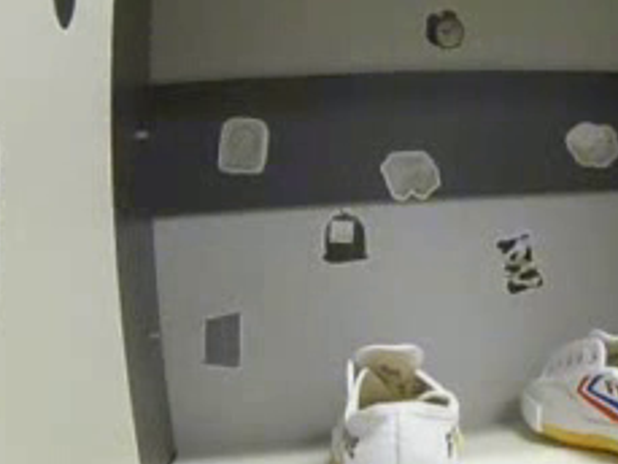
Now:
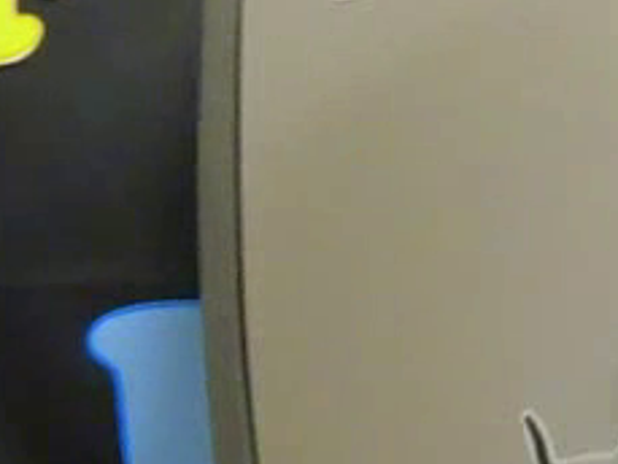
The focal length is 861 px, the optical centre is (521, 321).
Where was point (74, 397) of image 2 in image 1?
out of view
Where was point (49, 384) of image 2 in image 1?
out of view
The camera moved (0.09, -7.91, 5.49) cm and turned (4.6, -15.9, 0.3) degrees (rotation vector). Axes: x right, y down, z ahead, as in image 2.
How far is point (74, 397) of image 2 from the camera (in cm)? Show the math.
Match in image 1: out of view, so can't triangulate
Estimated depth ≈ 70.6 cm
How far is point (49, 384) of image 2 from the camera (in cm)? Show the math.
Match in image 1: out of view, so can't triangulate
Estimated depth ≈ 70.3 cm
